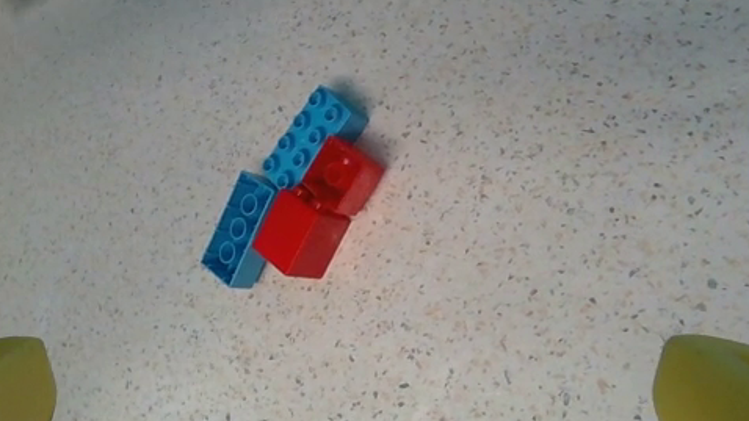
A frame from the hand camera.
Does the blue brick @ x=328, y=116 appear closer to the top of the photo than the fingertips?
yes
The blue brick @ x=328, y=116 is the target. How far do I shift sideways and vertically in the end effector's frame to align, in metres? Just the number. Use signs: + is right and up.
[-0.011, -0.070]
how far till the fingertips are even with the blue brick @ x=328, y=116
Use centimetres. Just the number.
24.9
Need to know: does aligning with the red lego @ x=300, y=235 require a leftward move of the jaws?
yes
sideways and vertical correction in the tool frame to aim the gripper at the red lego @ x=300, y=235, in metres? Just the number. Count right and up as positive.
[-0.025, -0.119]
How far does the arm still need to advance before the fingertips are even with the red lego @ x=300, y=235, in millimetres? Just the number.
203
